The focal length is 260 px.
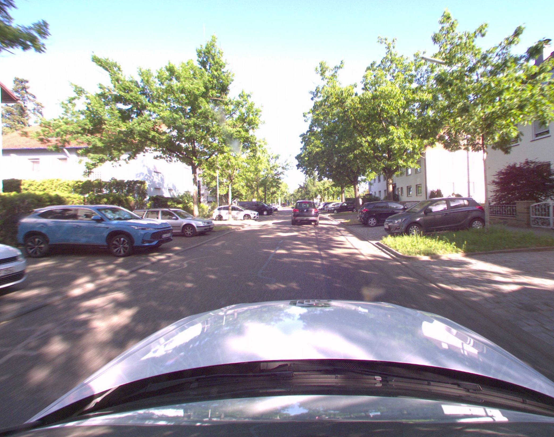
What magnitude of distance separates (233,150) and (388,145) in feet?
42.8

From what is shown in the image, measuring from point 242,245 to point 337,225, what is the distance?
9.09m

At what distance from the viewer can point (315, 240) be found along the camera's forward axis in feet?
32.9

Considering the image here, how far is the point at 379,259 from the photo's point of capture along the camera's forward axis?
262 inches

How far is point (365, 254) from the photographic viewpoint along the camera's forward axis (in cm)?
722

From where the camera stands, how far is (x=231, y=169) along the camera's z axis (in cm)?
2293

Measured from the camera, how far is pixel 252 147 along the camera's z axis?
1828cm

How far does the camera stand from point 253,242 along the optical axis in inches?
397

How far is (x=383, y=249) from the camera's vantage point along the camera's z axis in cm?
795

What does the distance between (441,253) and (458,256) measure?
1.22 ft

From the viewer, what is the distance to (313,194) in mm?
78583

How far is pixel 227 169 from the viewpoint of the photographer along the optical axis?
920 inches

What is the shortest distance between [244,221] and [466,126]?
59.5ft

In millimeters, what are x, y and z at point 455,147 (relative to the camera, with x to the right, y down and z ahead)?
(5986, -2353, 7924)

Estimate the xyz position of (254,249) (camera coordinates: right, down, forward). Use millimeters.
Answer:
(-710, 987, 8612)

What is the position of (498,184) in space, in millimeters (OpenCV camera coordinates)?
(11259, -1672, 11864)

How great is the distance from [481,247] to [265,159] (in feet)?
117

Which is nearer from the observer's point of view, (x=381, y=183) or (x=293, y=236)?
(x=293, y=236)

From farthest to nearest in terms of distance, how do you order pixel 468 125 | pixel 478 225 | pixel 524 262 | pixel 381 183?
pixel 381 183 > pixel 478 225 > pixel 468 125 > pixel 524 262

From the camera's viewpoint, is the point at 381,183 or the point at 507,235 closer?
the point at 507,235

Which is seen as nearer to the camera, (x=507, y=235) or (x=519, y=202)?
(x=507, y=235)

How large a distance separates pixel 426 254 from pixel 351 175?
24906mm

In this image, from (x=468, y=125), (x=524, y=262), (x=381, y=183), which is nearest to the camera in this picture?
(x=524, y=262)
